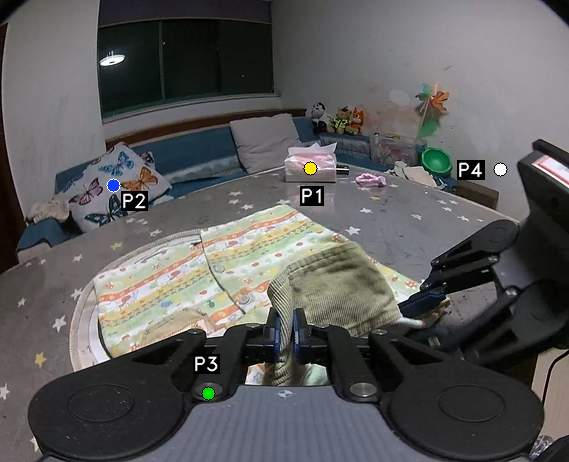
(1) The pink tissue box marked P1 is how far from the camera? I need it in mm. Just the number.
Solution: 584
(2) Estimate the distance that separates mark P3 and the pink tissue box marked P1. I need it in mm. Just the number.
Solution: 574
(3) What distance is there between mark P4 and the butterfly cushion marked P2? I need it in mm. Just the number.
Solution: 2491
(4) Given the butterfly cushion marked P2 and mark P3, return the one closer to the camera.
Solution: mark P3
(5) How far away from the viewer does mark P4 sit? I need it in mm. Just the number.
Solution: 1364
